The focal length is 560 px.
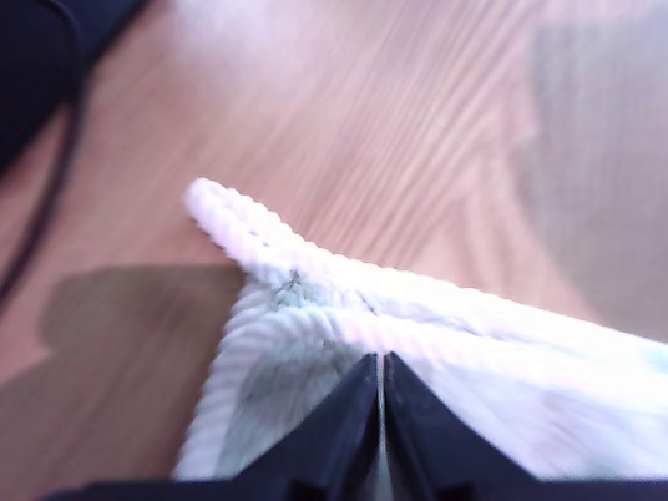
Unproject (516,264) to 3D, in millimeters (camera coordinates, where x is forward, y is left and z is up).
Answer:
(187, -61, -5)

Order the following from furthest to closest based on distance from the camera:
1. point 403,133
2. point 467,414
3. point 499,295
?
point 403,133, point 499,295, point 467,414

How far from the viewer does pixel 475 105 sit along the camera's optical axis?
21.3cm

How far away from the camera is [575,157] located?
7.95 inches

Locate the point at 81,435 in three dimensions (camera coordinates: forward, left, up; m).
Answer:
(0.173, 0.075, -0.055)

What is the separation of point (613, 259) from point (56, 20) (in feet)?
0.74

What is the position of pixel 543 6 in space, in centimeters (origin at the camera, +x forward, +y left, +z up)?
(23.0, -8.7, 10.1)

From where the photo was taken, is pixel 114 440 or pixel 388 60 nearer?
pixel 114 440

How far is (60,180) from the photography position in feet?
0.68

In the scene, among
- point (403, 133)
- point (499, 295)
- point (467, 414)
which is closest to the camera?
point (467, 414)

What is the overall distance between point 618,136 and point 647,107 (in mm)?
18

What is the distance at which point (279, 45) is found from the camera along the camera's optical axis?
0.748ft

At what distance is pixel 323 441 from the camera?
9.0cm

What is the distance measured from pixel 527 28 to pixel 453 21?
0.03 meters

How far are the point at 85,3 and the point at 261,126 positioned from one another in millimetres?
90

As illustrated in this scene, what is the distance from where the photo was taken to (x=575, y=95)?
8.37 inches

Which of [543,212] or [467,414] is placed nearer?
[467,414]

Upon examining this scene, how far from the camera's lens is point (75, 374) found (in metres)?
0.18

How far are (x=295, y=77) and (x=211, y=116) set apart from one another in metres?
0.04

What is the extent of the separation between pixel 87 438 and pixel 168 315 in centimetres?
4.2

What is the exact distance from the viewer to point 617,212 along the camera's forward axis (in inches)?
7.58

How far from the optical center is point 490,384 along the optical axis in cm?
16.3

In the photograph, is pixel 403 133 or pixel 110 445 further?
pixel 403 133
